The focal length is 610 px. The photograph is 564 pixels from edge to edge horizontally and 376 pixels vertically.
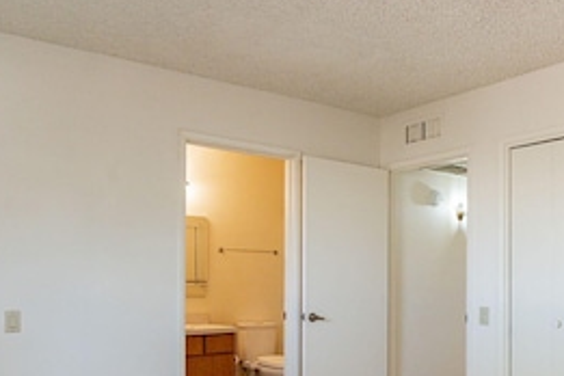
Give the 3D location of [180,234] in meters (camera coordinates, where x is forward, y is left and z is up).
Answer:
(3.91, 0.61, -0.31)

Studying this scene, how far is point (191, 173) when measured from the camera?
236 inches

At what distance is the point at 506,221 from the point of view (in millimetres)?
3848

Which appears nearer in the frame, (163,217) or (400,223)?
(163,217)

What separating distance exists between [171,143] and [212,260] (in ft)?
7.19

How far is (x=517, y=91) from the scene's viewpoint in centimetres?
391

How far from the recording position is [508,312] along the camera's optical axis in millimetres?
3765

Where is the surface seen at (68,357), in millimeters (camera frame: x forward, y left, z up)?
(3450, 1175, -960)

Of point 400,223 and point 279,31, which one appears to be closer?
point 279,31

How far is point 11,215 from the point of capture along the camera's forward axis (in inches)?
134

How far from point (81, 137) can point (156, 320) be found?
3.72ft

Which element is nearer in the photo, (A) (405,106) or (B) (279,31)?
(B) (279,31)

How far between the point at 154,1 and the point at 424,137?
221 cm

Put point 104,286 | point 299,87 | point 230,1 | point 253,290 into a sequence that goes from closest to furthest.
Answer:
point 230,1 → point 104,286 → point 299,87 → point 253,290

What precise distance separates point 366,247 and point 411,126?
0.97m

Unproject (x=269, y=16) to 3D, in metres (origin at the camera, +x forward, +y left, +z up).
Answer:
(3.22, 0.04, 0.81)

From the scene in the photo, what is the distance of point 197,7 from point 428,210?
2717 mm

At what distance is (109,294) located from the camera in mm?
3628

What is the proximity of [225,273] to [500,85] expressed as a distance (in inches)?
123

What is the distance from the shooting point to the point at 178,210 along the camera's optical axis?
154 inches

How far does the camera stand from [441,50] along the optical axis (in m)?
3.54

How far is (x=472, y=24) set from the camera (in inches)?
125

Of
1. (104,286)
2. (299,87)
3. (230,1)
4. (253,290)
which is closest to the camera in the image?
(230,1)
